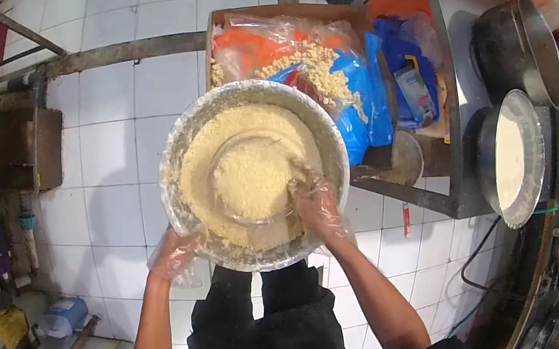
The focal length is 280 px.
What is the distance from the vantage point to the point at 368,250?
1.452 m

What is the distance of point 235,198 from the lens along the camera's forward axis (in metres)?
0.486

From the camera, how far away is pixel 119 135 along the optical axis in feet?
3.737

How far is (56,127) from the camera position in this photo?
3.388 feet

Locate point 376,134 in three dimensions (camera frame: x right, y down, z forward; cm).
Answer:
(25.6, -10.6, 69.6)

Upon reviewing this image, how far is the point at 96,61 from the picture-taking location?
42.97 inches

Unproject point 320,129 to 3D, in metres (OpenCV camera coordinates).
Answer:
(0.082, -0.090, 0.550)

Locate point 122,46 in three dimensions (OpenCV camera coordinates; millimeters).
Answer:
(-747, -656, 1123)

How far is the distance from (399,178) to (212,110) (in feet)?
2.699

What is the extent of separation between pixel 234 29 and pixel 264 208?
0.440 m

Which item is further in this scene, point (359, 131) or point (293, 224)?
point (359, 131)

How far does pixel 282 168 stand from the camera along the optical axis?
490mm

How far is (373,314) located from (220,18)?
0.707 metres

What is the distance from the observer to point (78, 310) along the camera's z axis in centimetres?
100.9

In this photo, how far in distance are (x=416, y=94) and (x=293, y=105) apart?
682mm

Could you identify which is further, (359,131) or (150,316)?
(359,131)

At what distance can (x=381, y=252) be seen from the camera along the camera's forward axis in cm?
144.7

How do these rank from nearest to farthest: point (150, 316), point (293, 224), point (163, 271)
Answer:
point (150, 316) → point (163, 271) → point (293, 224)

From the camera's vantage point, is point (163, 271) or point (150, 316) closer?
point (150, 316)

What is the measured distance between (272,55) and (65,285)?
4.731ft

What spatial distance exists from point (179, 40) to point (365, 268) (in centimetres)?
129.1

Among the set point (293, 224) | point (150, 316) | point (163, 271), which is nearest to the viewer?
point (150, 316)

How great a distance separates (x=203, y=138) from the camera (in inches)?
21.83
